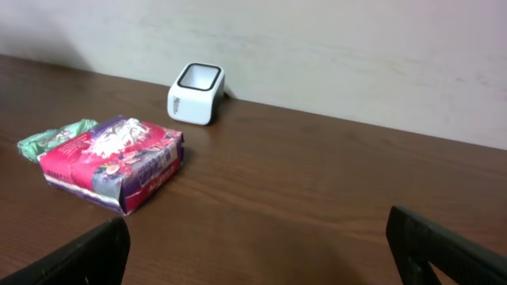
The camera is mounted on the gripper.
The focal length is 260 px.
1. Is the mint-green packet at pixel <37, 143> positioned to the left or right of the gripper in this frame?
Confirmed: left.
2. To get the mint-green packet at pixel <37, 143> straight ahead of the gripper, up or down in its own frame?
Move down.
